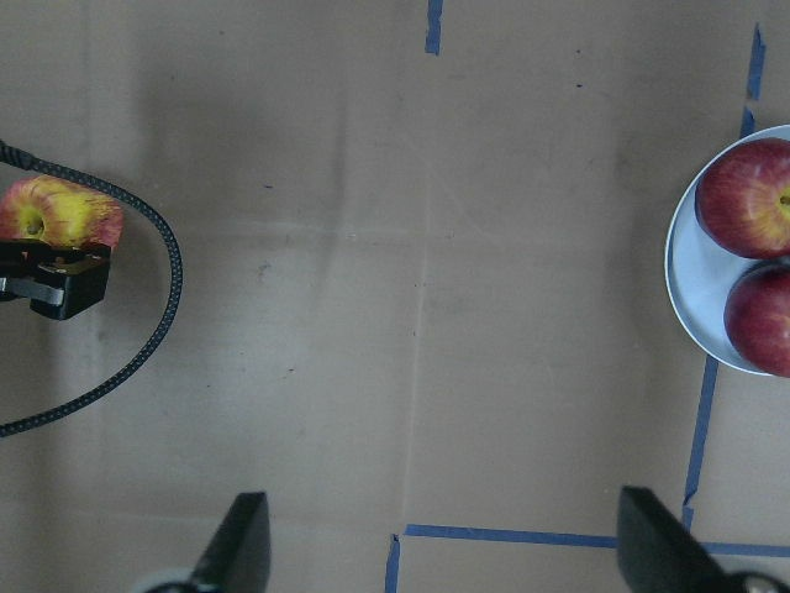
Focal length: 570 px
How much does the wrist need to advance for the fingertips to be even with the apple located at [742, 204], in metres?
~0.210 metres.
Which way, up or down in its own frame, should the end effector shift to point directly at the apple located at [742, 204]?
Up.
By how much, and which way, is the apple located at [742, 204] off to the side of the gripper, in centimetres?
20.2 centimetres to the right.
